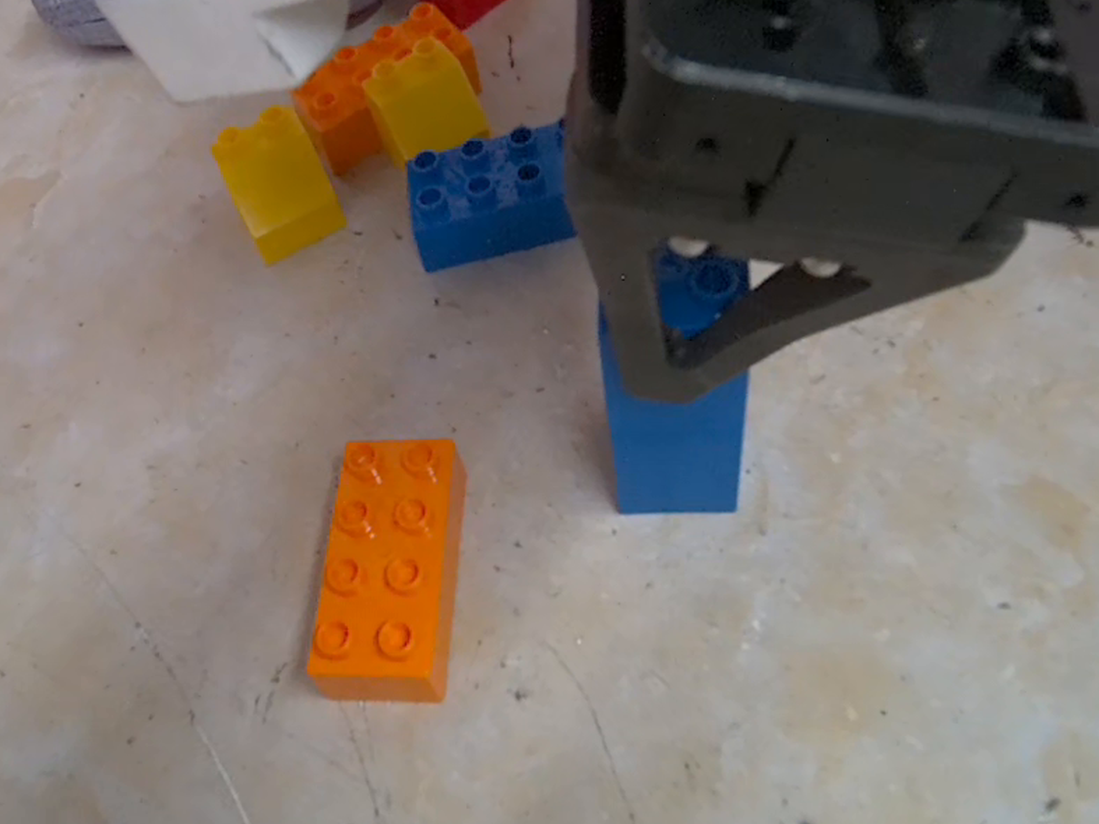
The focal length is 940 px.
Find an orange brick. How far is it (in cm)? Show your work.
Pixel: (391, 570)
Edges: (375, 698), (400, 441)
Apparent span = sqrt((400 - 375)^2 + (698 - 441)^2) = 258 px
True span ≈ 6.5 cm
Depth = focal length * true span / apparent span = 940 * 6.5 / 258 = 23.7 cm
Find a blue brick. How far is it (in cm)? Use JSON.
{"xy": [483, 192], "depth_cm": 29.8}
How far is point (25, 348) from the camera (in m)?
0.33
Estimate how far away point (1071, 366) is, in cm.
25.8
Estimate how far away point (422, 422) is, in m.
0.29
